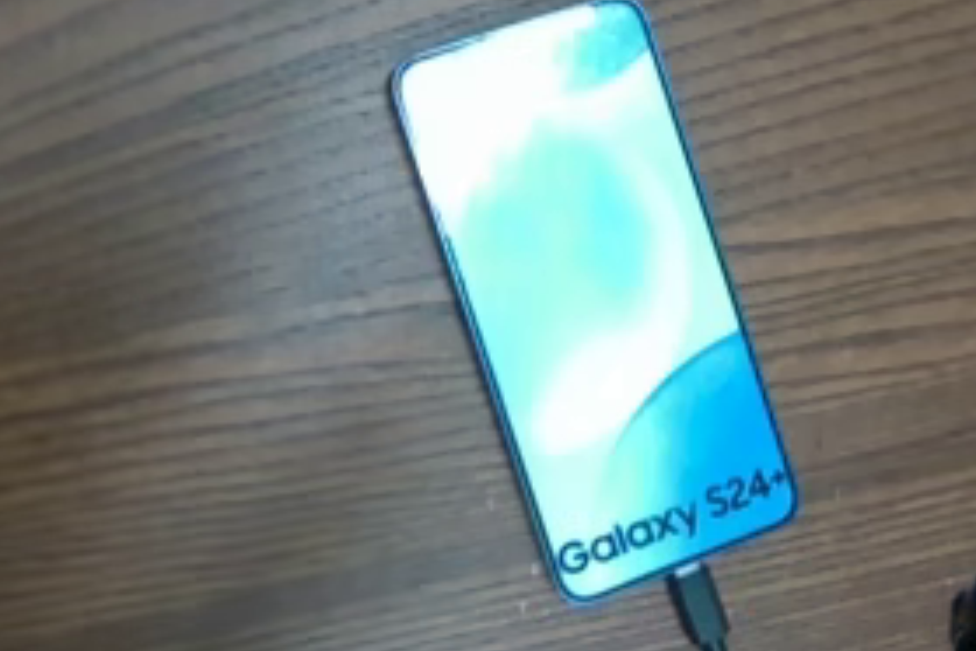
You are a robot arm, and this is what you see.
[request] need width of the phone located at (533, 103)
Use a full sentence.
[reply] Side to side, the width of the phone located at (533, 103) is about 7.3cm.
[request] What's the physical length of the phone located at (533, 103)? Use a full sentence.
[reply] In the real world, the longest dimension of the phone located at (533, 103) is about 15.7cm.
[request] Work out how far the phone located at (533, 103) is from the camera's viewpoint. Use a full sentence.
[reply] The phone located at (533, 103) sits 31.5cm from the camera.
